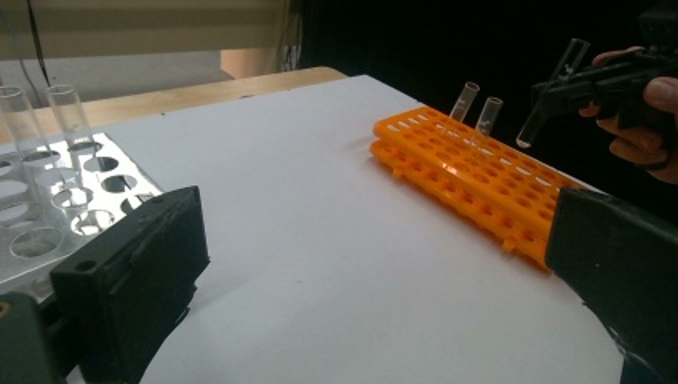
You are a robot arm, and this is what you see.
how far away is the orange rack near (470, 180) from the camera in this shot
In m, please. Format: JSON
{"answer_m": 0.343}
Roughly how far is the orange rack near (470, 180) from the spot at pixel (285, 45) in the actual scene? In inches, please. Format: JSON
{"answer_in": 69.2}
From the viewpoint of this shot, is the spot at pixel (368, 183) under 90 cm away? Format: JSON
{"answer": true}
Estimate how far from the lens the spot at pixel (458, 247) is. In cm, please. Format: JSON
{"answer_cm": 33.4}
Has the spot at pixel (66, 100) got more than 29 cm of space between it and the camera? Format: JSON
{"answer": false}
